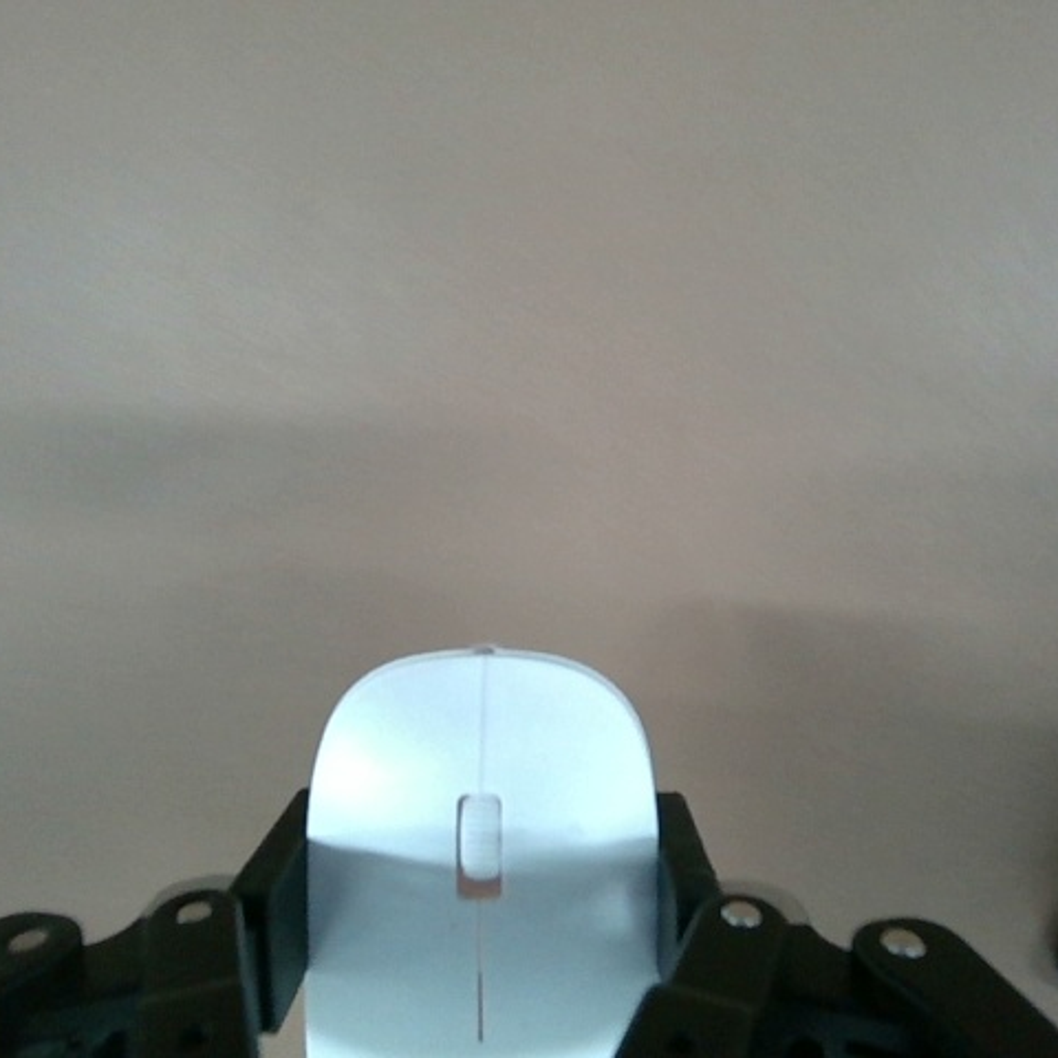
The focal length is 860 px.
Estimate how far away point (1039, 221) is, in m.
0.21
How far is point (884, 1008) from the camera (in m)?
0.10
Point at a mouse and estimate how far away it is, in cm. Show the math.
Position in the image: (483, 816)
Edge pixels: (307, 853), (655, 853)
Size in pixels = 655 − 307 = 348 px
Real size ≈ 5.4 cm
Depth = focal length × real size ÷ size in pixels = 860 × 5.4 ÷ 348 = 13.3 cm
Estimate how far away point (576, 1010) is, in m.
0.13
